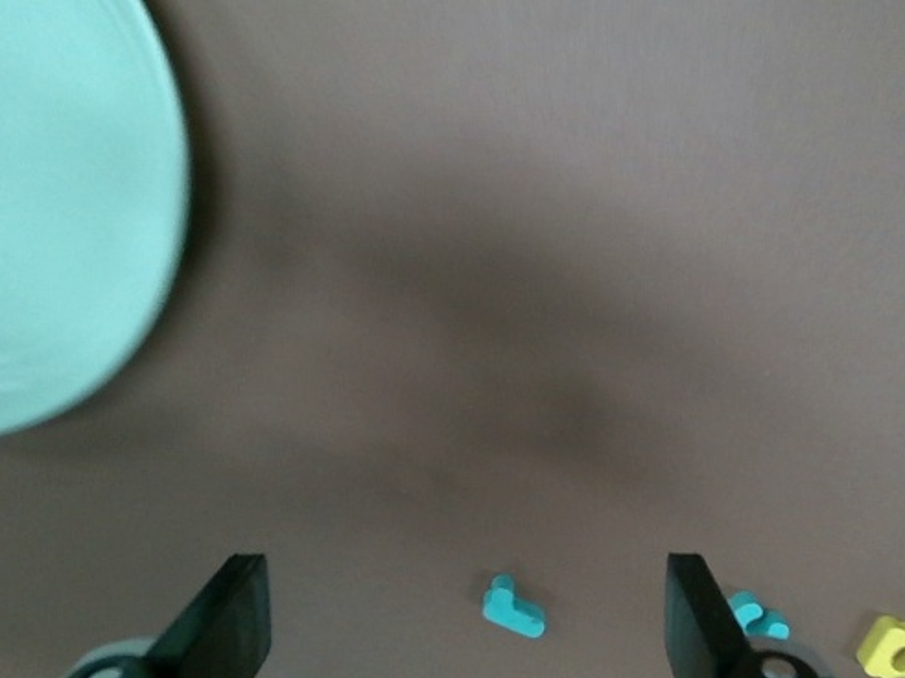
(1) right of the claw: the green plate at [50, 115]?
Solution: No
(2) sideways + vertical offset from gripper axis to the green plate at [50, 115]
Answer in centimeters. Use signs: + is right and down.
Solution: [-14, -12]
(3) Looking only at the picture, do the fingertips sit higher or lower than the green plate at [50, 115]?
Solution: Lower
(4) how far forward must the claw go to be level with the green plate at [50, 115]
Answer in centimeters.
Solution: 8
